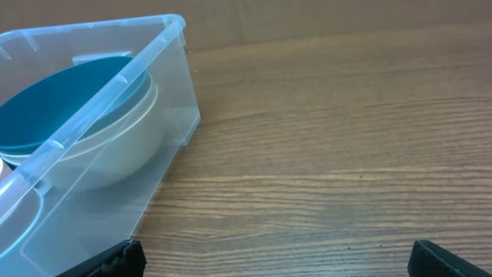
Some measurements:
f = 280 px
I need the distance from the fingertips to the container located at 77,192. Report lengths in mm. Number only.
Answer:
189
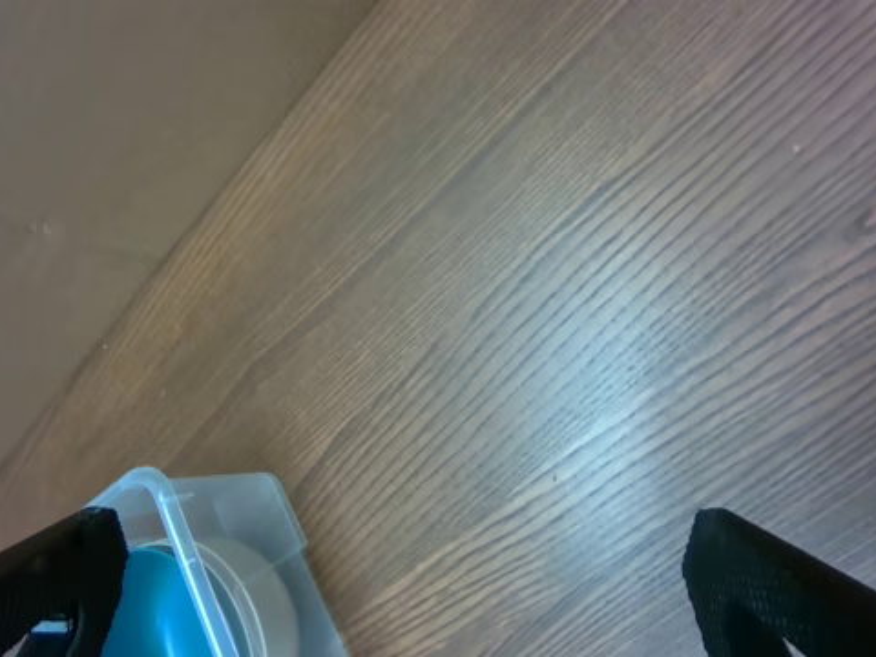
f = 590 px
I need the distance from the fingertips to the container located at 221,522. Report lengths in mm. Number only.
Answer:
413
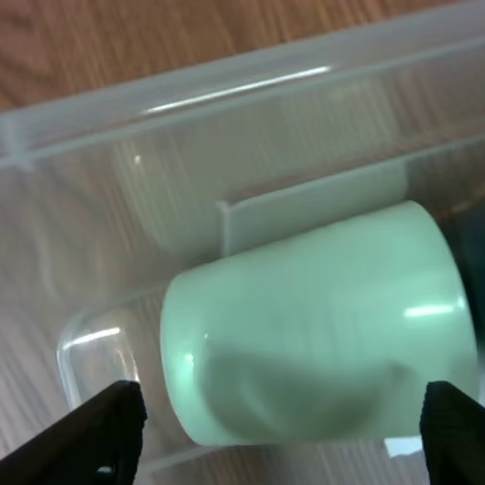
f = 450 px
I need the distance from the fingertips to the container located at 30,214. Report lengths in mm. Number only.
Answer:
153
